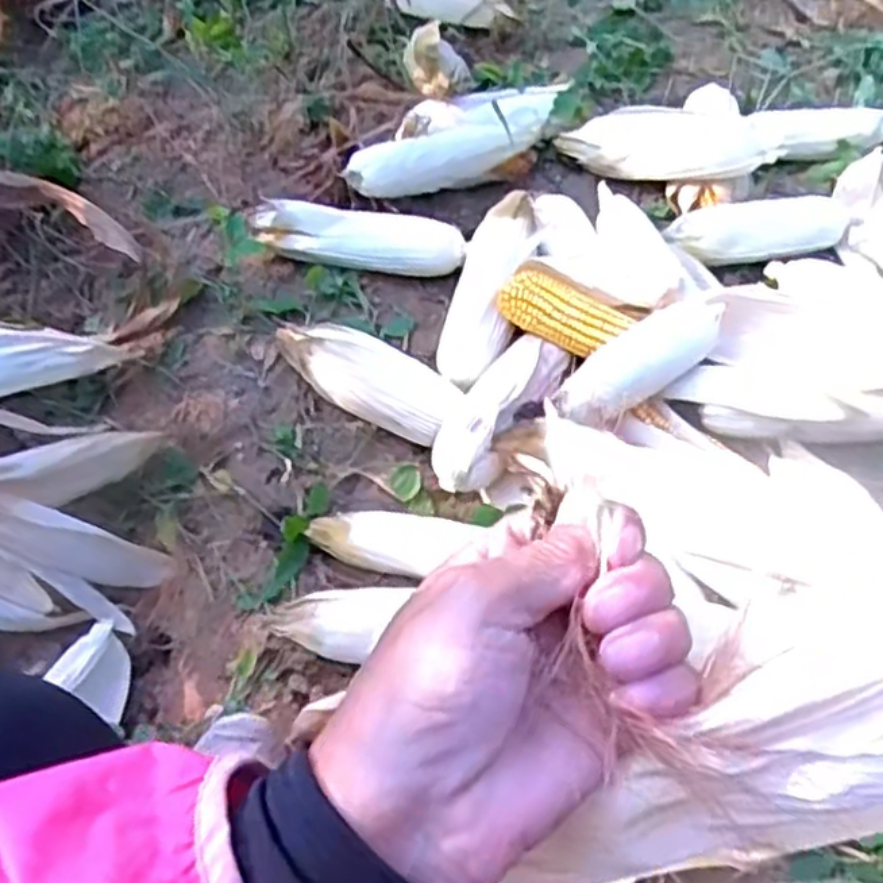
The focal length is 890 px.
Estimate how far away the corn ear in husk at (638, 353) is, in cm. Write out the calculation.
Edge pixels: (558, 413), (725, 305)
Actual span ≈ 17.2 cm
Span in the image = √((725 - 558)² + (413 - 305)²) = 199 px
Depth = focal length · actual span / span in the image = 890 · 17.2 / 199 = 76.9 cm
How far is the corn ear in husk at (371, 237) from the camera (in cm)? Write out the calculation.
Edge pixels: (250, 224), (465, 251)
Actual span ≈ 22.6 cm
Span in the image = √((465 - 250)² + (251 - 224)²) = 217 px
Depth = focal length · actual span / span in the image = 890 · 22.6 / 217 = 92.7 cm
